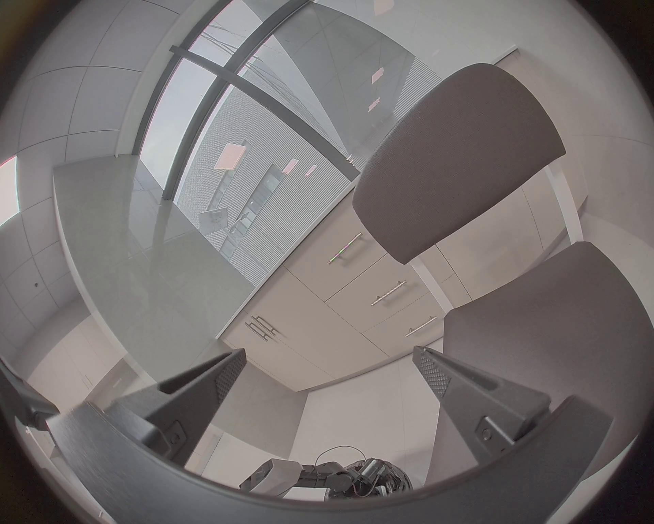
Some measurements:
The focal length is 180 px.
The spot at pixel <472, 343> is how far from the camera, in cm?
~24.5 cm
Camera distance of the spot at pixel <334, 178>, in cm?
~90.5 cm
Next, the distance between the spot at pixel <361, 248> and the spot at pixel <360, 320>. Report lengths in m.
~0.310 m
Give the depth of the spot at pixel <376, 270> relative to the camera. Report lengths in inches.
~23.3 in
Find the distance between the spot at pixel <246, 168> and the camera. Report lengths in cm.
~99.2 cm
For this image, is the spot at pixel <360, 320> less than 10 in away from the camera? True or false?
false
